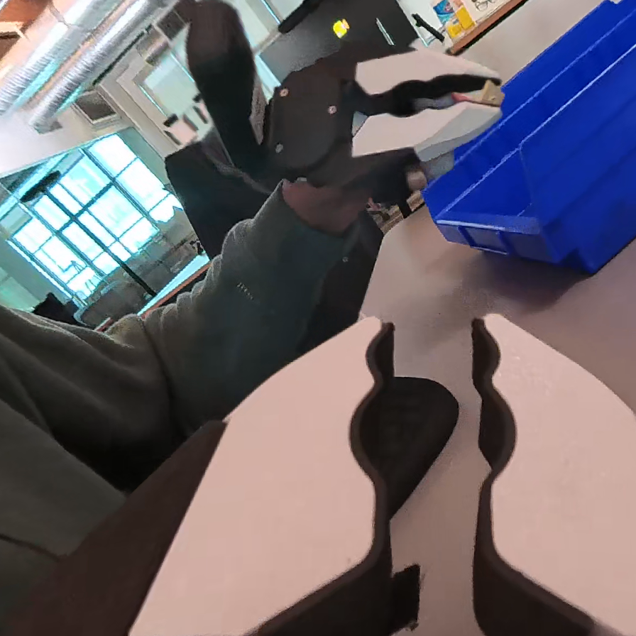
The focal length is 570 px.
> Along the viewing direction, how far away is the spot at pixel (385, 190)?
Looks like 38.6 cm.
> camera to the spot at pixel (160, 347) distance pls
51.0 cm from the camera.
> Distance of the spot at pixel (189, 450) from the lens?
Maybe 9.3 cm.
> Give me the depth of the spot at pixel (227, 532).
Somewhere near 7.7 cm.
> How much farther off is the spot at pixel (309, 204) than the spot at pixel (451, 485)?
The gap is 14.1 cm.
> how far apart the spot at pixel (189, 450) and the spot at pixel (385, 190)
Straight line: 31.8 cm.
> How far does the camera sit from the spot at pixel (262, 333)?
The depth is 48.3 cm.
